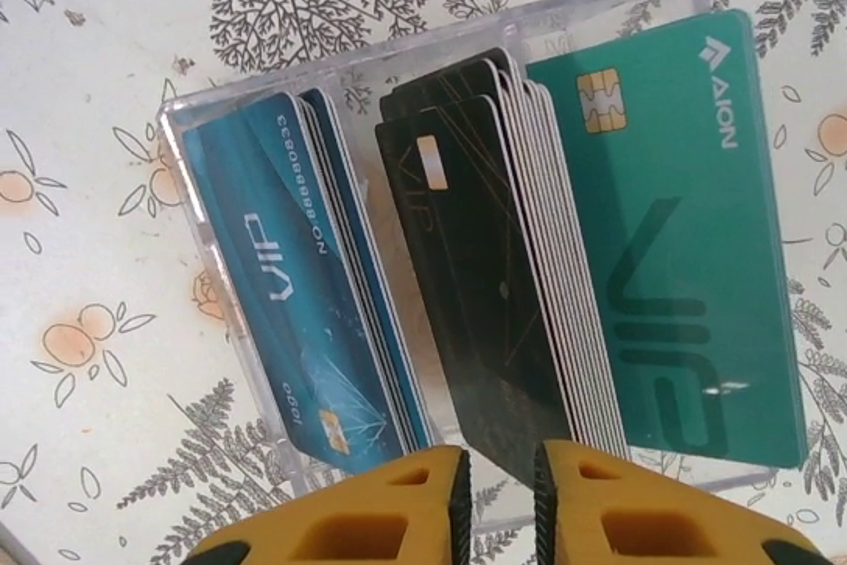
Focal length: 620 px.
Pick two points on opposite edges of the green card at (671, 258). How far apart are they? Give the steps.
Real span ≈ 8.6 cm
Edges: (637, 34), (702, 453)
Span in pixels = √((702 - 637)² + (453 - 34)²) = 424 px
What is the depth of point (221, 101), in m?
0.156
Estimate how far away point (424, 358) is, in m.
0.176
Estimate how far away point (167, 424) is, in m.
0.172
